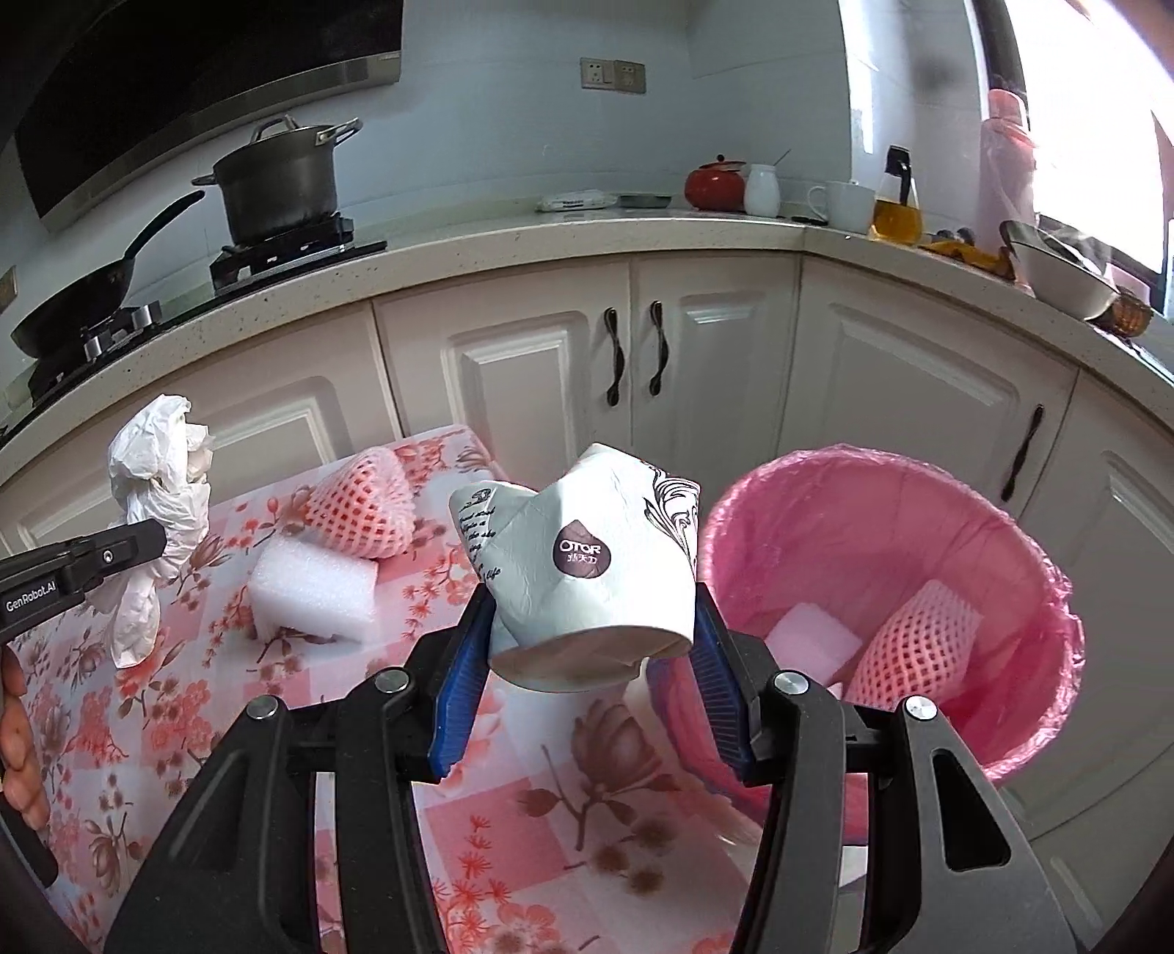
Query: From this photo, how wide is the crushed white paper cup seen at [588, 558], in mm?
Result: 50 millimeters
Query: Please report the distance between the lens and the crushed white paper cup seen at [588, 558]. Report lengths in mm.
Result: 92 millimeters
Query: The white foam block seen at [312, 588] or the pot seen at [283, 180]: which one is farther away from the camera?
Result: The pot
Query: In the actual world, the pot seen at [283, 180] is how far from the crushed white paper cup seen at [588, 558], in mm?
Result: 680 millimeters
